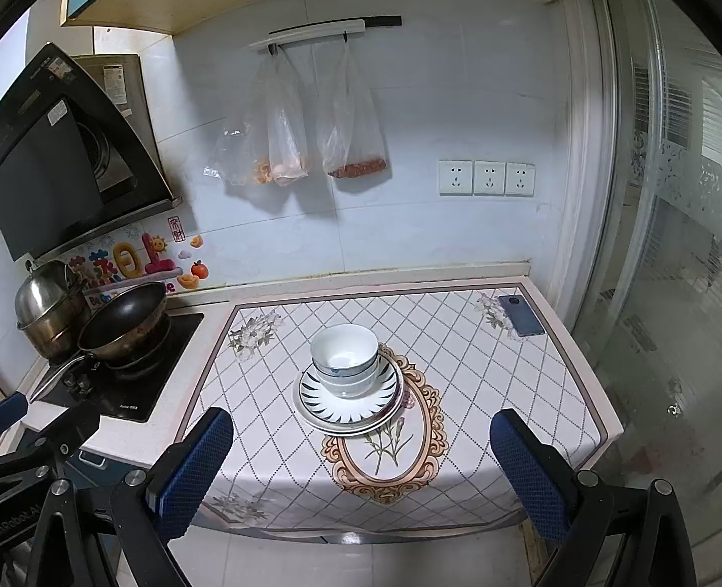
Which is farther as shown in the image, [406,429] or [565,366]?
[565,366]

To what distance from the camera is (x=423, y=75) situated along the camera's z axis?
0.577 meters

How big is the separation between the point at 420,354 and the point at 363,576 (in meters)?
0.898

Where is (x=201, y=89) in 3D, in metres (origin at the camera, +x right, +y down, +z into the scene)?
(-0.385, -0.509, 0.573)

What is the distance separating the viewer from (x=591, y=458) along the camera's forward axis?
1.405ft

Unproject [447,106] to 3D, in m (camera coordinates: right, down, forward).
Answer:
(0.200, -0.441, 0.619)

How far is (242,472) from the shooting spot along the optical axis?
17.68 inches

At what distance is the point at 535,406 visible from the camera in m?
0.497

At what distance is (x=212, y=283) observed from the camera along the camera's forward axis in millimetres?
908

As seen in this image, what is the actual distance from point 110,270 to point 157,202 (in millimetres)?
455

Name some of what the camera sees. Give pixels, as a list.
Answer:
- steel pot (46, 301)

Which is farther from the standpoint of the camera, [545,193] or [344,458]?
[545,193]

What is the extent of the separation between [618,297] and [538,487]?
767 mm

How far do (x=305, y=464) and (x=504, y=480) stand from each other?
348 mm

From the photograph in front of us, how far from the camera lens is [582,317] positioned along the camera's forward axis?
2.356 ft

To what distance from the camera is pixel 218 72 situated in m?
0.553

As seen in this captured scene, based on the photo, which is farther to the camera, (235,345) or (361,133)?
(235,345)

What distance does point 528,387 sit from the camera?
535mm
